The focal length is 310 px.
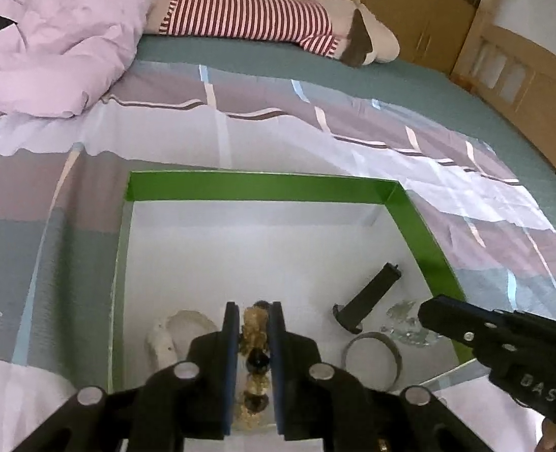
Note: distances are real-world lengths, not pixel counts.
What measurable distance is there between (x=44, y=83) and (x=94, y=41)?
0.492ft

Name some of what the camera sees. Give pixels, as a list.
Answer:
- limp dark bead bracelet [256,362]

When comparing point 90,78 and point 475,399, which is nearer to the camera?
point 475,399

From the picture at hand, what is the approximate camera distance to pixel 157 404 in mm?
61

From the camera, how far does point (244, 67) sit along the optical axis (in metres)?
0.645

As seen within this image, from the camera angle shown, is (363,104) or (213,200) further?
(363,104)

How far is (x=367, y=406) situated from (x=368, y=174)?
40.2cm

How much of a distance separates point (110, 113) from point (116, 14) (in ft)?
0.841

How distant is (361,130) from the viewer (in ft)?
1.790

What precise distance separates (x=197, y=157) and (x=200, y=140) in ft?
0.119

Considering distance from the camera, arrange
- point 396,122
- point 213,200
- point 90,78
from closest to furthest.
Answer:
point 213,200
point 90,78
point 396,122

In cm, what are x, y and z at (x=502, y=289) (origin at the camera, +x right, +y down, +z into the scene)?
(32.4, 8.7, 35.6)

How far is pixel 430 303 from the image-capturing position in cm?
17.1

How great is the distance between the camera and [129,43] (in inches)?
19.33

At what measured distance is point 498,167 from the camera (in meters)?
0.648

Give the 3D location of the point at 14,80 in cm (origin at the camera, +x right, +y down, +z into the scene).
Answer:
(-37.7, -21.8, 29.7)

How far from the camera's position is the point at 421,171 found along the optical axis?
50.7cm

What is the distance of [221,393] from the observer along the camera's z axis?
72 mm
